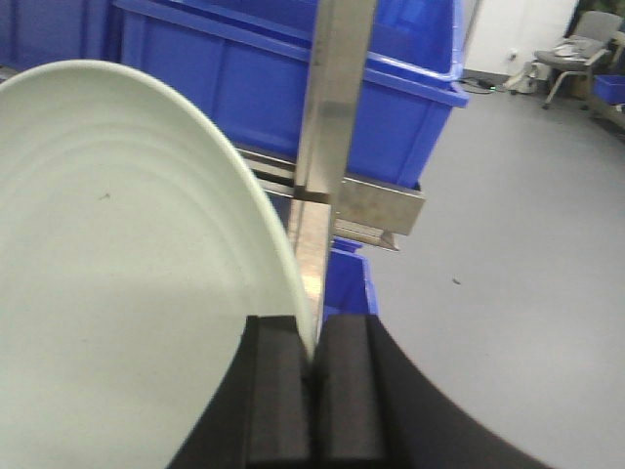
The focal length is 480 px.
Prompt: I'd like to know which is nearer the camera: the upright post at pixel (327, 107) or the green plate at pixel (127, 273).
Response: green plate

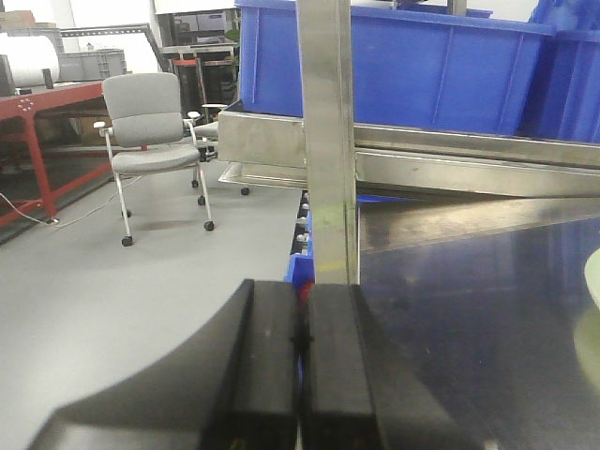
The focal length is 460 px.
Prompt: I'd like to know which is nearer the camera: the shelf post at pixel (326, 141) or the surface at (202, 275).
Response: shelf post at pixel (326, 141)

